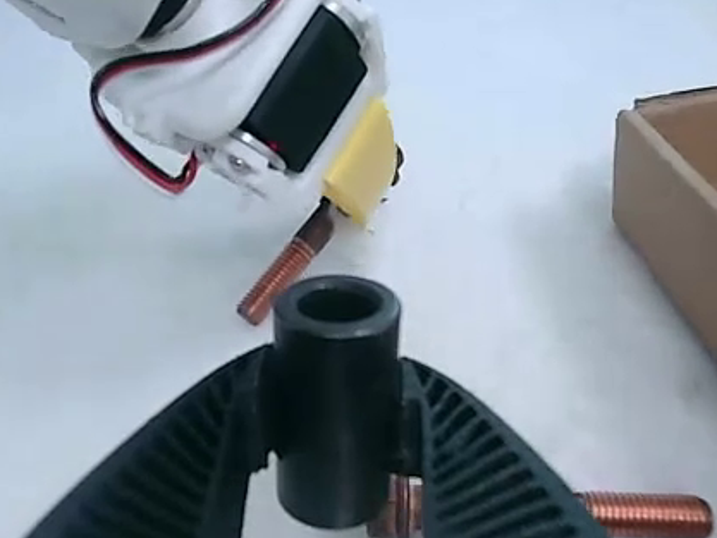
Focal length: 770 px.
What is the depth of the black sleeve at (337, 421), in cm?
12.5
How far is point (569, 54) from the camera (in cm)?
37.7
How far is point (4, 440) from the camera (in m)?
0.22
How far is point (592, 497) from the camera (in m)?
0.17
